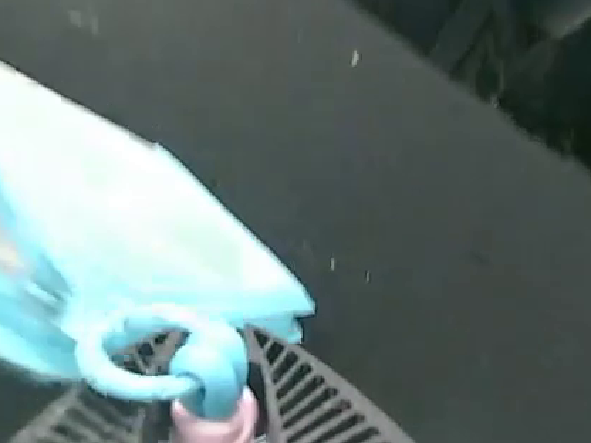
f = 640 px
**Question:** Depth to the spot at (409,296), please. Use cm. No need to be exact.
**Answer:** 33

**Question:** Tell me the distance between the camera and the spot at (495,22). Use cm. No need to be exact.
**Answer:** 77

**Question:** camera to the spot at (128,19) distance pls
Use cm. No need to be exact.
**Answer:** 39

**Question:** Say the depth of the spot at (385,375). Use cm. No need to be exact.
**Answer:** 30

